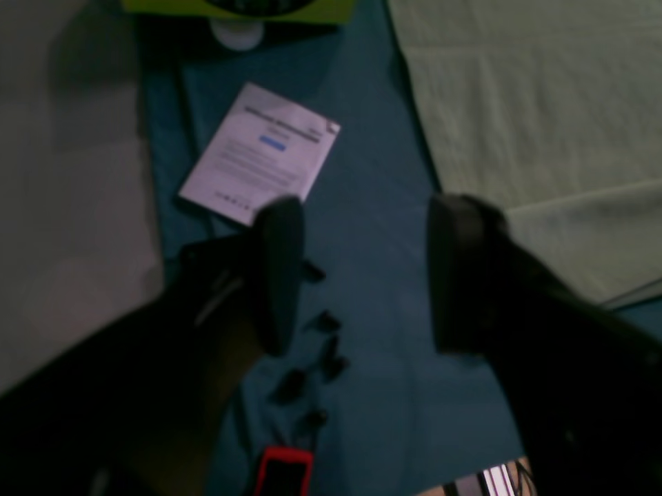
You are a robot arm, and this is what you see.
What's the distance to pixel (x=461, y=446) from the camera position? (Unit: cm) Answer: Approximately 22.8 centimeters
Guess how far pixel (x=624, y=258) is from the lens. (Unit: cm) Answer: Approximately 25.4 centimeters
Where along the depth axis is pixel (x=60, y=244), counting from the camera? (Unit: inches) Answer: Approximately 9.7 inches
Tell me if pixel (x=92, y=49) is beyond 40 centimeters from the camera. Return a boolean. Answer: False
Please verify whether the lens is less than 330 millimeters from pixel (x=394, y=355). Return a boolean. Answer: True
